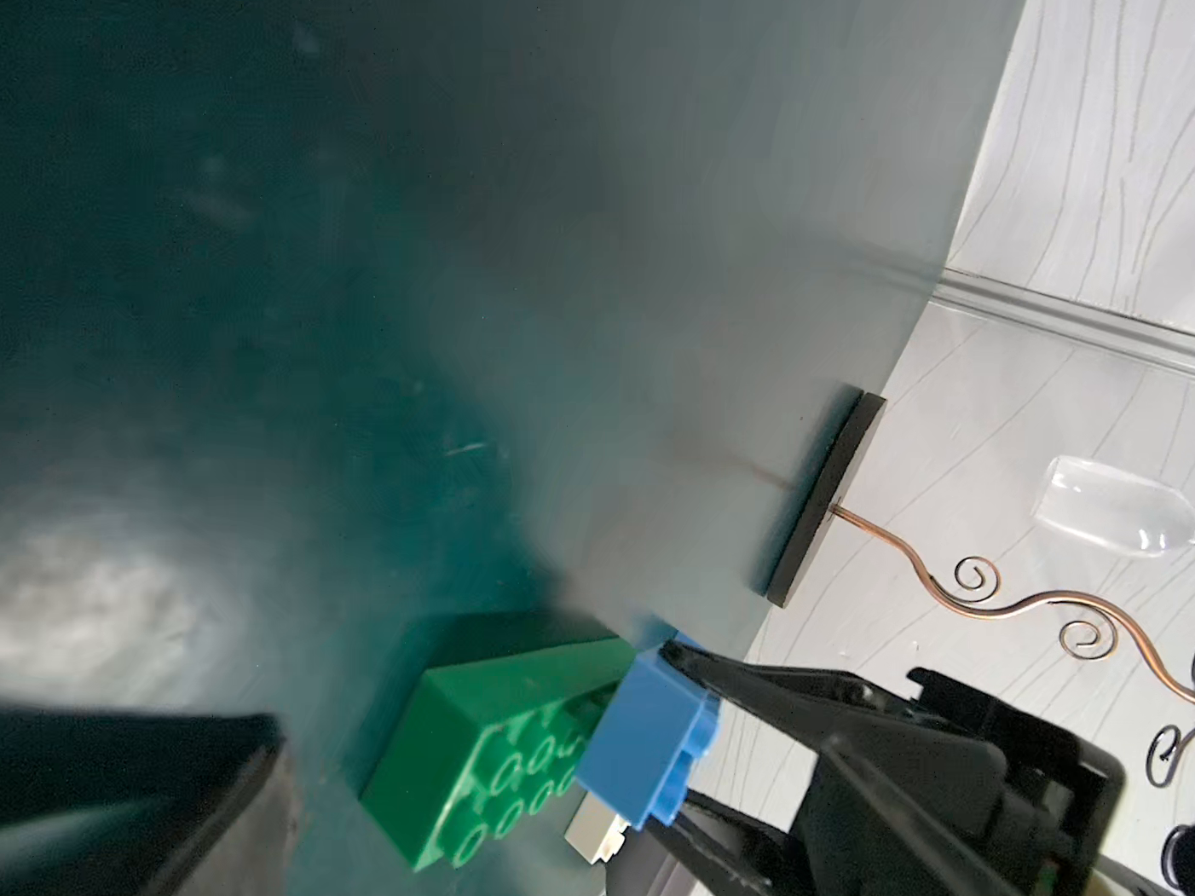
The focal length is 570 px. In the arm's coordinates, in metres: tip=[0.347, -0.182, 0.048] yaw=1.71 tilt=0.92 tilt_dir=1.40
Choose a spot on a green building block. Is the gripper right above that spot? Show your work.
Green building block: pixel (499, 721)
Where the gripper would land: (407, 652)
Offset right in the image: about 0.007 m
Offset up in the image: about -0.015 m
Image right, in the arm's axes = (cos(yaw), sin(yaw)) = (cos(1.71), sin(1.71)) = (-0.139, 0.990)
Image up, in the arm's axes = (-sin(yaw), cos(yaw)) = (-0.990, -0.139)
Move = offset right * image right + offset up * image up = 0.007 * (-0.139, 0.990) + (-0.015) * (-0.990, -0.139) = (0.014, 0.009) m
Target = tip + move = (0.347, -0.182) + (0.014, 0.009) = (0.361, -0.173) m
Length of the move = sqrt(0.014^2 + 0.009^2) = 0.017 m
Lined up (within 0.02 m)? 0.017 < 0.02, so yes
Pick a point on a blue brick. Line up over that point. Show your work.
Blue brick: pixel (658, 728)
Where the gripper would land: (407, 652)
Offset right in the image: about 0.037 m
Offset up in the image: about -0.037 m
Image right, in the arm's axes = (cos(yaw), sin(yaw)) = (cos(1.71), sin(1.71)) = (-0.139, 0.990)
Image up, in the arm's axes = (-sin(yaw), cos(yaw)) = (-0.990, -0.139)
Move = offset right * image right + offset up * image up = 0.037 * (-0.139, 0.990) + (-0.037) * (-0.990, -0.139) = (0.031, 0.042) m
Target = tip + move = (0.347, -0.182) + (0.031, 0.042) = (0.378, -0.140) m
Length of the move = sqrt(0.031^2 + 0.042^2) = 0.052 m
Lined up before moving (within 0.02 m)? 0.052 >= 0.02, so no
